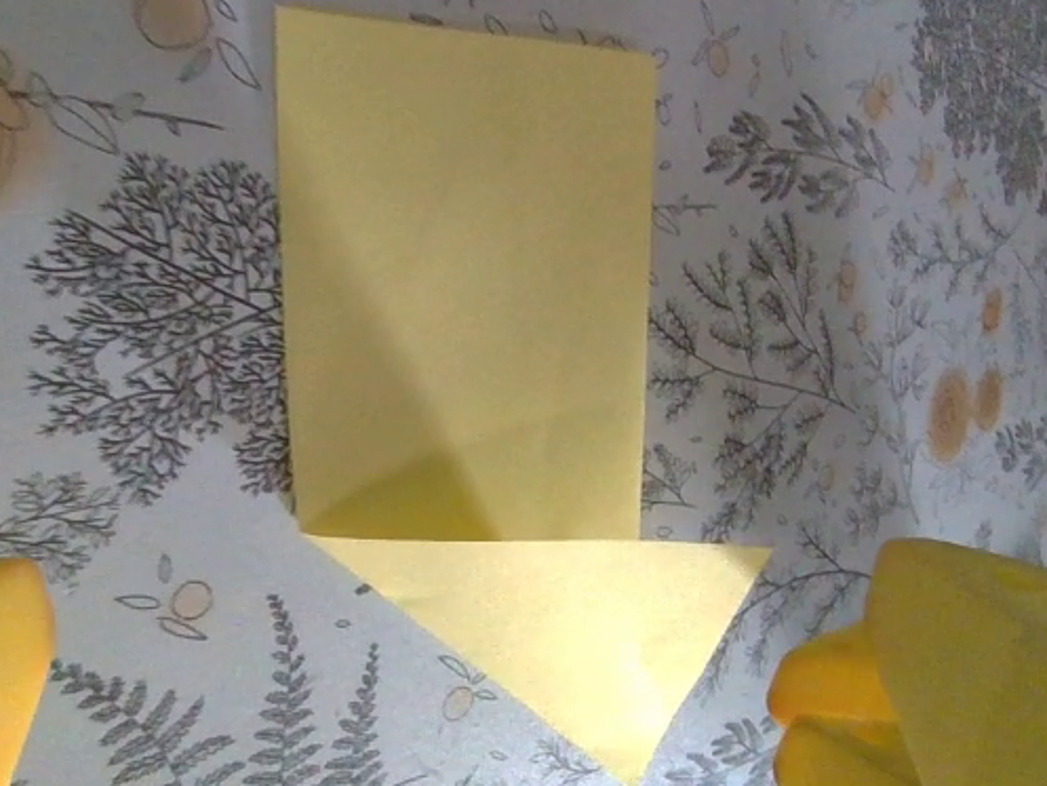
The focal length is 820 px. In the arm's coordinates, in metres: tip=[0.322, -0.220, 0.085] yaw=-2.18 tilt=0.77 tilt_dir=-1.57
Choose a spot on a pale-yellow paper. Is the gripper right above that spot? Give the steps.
Pale-yellow paper: at (468, 171)
Where the gripper would land: (218, 471)
Gap right in the image: about 0.057 m
Gap up in the image: about 0.055 m
Image right, in the arm's axes = (cos(yaw), sin(yaw)) = (cos(-2.18), sin(-2.18)) = (-0.572, -0.820)
Image up, in the arm's axes = (-sin(yaw), cos(yaw)) = (0.820, -0.572)
Move = gap right * image right + gap up * image up = 0.057 * (-0.572, -0.820) + 0.055 * (0.820, -0.572) = (0.012, -0.078) m
New position = tip + move = (0.322, -0.220) + (0.012, -0.078) = (0.334, -0.298) m
Length of the move = sqrt(0.012^2 + (-0.078)^2) = 0.079 m
Lined up (within 0.02 m)? 0.079 >= 0.02, so no
